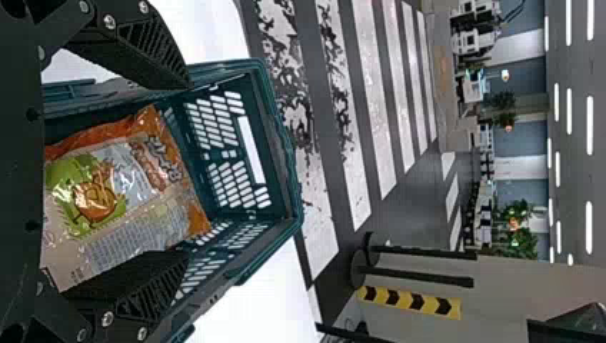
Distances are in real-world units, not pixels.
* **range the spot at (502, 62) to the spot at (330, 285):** 38.9 ft
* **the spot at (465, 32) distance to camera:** 24.4 ft
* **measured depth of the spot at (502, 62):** 35.5 ft
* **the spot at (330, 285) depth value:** 7.5 ft
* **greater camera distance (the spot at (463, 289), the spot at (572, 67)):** the spot at (572, 67)
